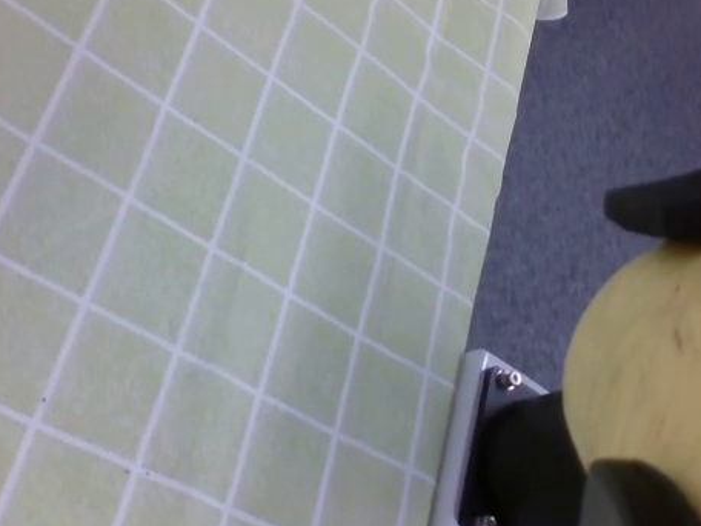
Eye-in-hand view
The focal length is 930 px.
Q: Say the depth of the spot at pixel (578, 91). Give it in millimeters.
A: 1729 millimeters from the camera.
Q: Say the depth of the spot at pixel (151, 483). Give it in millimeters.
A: 337 millimeters from the camera.
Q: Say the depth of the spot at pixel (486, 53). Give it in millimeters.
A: 569 millimeters from the camera.
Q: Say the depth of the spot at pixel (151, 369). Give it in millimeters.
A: 353 millimeters from the camera.
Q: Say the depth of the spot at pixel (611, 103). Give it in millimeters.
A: 1783 millimeters from the camera.
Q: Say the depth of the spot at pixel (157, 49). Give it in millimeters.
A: 410 millimeters from the camera.
